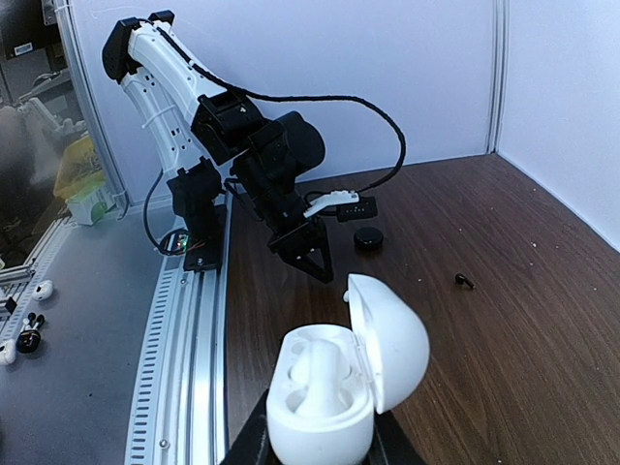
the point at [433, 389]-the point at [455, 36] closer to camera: the point at [433, 389]
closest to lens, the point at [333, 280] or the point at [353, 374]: the point at [353, 374]
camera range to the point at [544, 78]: 57cm
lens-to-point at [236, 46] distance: 60cm
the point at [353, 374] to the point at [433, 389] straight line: 32cm
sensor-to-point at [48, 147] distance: 95cm
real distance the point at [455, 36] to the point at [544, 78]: 24cm
